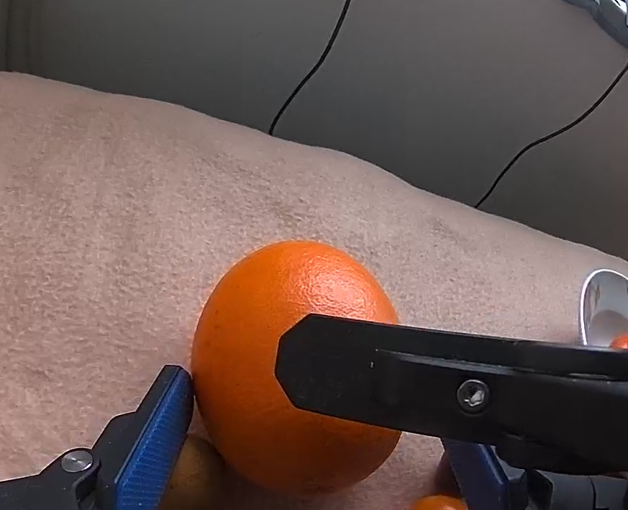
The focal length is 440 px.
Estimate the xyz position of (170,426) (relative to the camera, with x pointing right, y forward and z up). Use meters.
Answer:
(-0.033, 0.093, -0.040)

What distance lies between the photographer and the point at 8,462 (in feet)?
0.311

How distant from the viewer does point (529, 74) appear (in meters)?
0.354

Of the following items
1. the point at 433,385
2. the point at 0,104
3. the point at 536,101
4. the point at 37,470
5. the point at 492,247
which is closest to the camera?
the point at 433,385

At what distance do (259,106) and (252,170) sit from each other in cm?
17.8

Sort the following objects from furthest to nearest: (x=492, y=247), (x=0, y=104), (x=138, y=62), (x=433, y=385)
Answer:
(x=138, y=62) > (x=492, y=247) > (x=0, y=104) > (x=433, y=385)

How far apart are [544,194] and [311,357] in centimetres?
49.3

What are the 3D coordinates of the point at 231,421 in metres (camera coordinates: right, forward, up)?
(-0.019, 0.098, -0.039)

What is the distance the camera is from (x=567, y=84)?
0.364m

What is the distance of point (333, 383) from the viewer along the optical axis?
0.256 ft

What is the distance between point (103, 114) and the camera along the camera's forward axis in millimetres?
193

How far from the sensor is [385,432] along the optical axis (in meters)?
0.098

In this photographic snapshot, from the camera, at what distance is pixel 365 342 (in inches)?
3.03

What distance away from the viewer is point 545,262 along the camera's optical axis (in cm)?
29.0

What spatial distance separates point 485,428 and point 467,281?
183 mm

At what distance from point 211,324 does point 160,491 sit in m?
0.044

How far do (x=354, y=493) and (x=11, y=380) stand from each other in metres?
0.119

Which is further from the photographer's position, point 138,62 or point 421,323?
point 138,62

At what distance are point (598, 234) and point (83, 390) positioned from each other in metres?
0.661

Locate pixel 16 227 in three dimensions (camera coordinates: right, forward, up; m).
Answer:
(-0.112, 0.140, 0.011)

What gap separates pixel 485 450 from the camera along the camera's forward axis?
76 millimetres

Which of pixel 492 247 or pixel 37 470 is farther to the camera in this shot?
pixel 492 247

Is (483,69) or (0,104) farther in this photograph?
(483,69)
